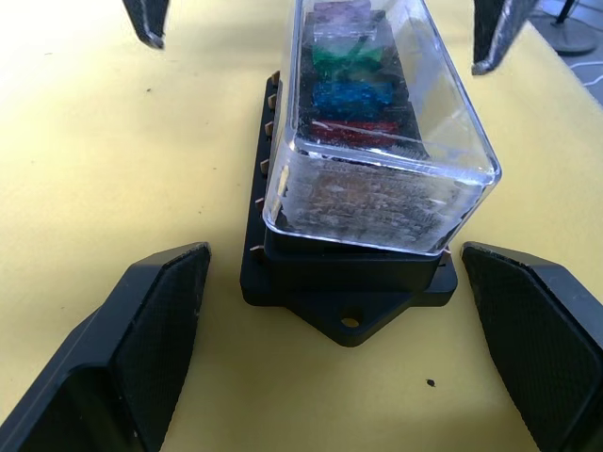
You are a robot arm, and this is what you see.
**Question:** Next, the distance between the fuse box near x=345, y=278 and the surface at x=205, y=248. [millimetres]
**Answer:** 39 millimetres

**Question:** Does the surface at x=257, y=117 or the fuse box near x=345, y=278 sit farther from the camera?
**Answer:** The surface at x=257, y=117

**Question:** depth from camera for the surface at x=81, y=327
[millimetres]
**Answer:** 63 millimetres

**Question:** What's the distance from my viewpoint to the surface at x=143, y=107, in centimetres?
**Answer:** 14.4 centimetres

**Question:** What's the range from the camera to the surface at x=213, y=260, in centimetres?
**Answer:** 10.3 centimetres

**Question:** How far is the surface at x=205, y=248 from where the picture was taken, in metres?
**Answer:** 0.100 metres

